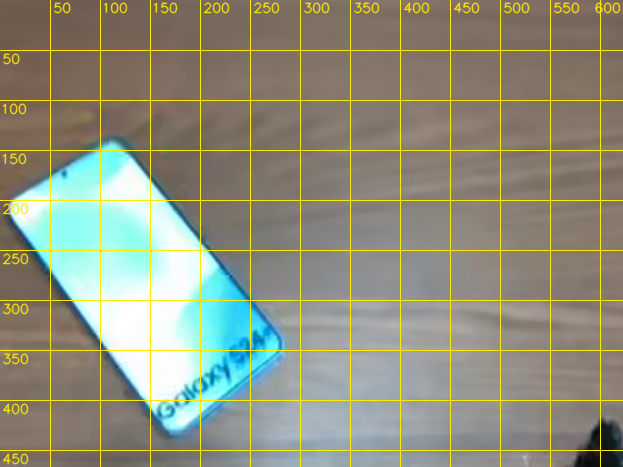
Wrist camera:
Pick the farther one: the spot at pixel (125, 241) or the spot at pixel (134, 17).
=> the spot at pixel (134, 17)
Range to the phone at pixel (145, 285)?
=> 31.4 cm
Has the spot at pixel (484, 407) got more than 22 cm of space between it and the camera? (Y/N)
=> Y
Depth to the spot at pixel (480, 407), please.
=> 32.7 cm
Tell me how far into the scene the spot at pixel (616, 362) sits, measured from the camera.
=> 34.6 cm
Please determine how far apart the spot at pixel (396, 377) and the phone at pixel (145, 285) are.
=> 14.1 cm
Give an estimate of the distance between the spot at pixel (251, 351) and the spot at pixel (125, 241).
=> 8.8 cm
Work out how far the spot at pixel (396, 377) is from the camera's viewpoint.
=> 32.6 cm
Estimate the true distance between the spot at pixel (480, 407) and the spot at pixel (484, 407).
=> 0.2 cm
